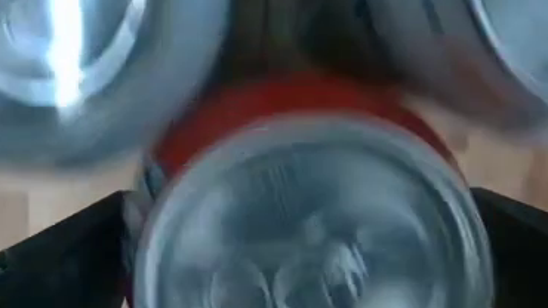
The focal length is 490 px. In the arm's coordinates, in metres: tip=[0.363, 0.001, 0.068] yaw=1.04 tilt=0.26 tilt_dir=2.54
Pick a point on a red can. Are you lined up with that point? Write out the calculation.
Red can: pixel (313, 286)
Going straight down, the gripper lands at: (311, 216)
Gap right in the image: about -0.003 m
Gap up in the image: about -0.001 m
Image right, in the arm's axes = (cos(yaw), sin(yaw)) = (cos(1.04), sin(1.04)) = (0.506, 0.862)
Image up, in the arm's axes = (-sin(yaw), cos(yaw)) = (-0.862, 0.506)
Move = gap right * image right + gap up * image up = -0.003 * (0.506, 0.862) + (-0.001) * (-0.862, 0.506) = (-0.001, -0.003) m
New position = tip + move = (0.363, 0.001) + (-0.001, -0.003) = (0.362, -0.002) m
Length of the move = sqrt((-0.001)^2 + (-0.003)^2) = 0.003 m
Lined up (within 0.02 m)? 0.003 < 0.02, so yes
